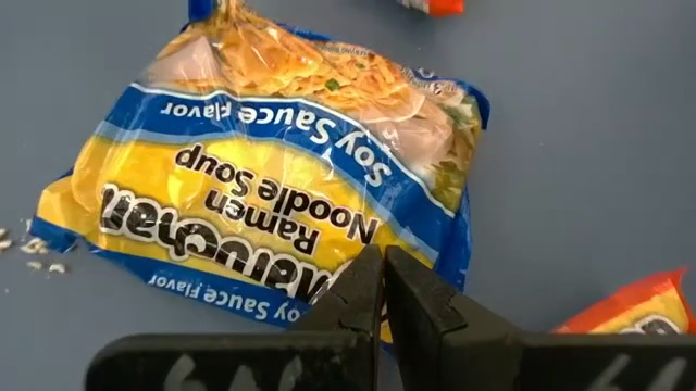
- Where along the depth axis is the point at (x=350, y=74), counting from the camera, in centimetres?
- Close to 12.6 cm.
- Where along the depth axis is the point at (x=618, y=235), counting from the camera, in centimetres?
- Close to 15.4 cm.
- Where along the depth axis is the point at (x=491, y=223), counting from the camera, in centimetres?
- Close to 14.9 cm.
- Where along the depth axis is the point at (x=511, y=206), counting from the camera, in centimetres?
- Close to 15.2 cm.
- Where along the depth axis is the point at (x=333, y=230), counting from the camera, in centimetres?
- Close to 10.8 cm.
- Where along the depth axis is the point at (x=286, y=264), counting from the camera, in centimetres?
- Close to 10.7 cm.
